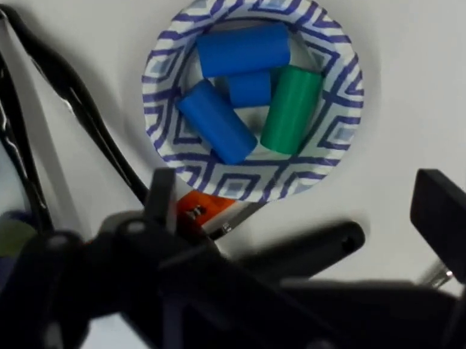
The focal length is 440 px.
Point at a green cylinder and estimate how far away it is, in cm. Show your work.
Pixel: (293, 109)
Edge pixels: (278, 153), (301, 68)
Size in the image = sqrt((301 - 278)**2 + (153 - 68)**2) = 88 px
Real size ~ 6.1 cm
Depth = focal length * real size / size in the image = 440 * 6.1 / 88 = 30.5 cm
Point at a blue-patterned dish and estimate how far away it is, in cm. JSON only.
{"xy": [340, 128], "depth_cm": 30.7}
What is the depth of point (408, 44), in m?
0.320
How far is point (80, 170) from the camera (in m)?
0.344
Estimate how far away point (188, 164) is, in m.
0.313
